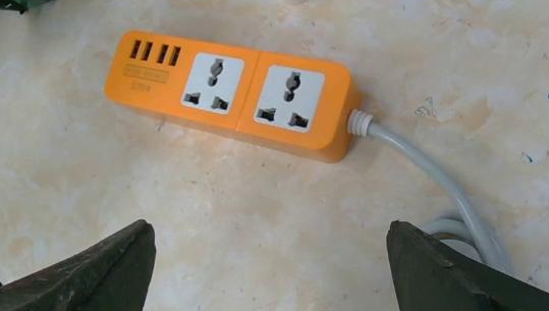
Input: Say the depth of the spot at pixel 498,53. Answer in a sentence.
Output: In camera coordinates, the spot at pixel 498,53 has a depth of 237 millimetres.
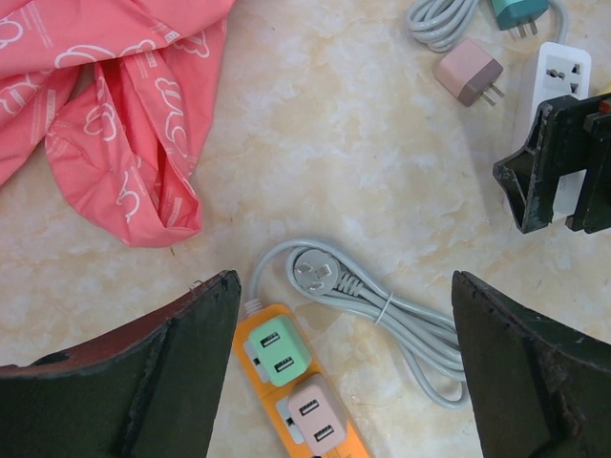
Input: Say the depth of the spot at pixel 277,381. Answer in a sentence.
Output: In camera coordinates, the spot at pixel 277,381 has a depth of 262 millimetres.
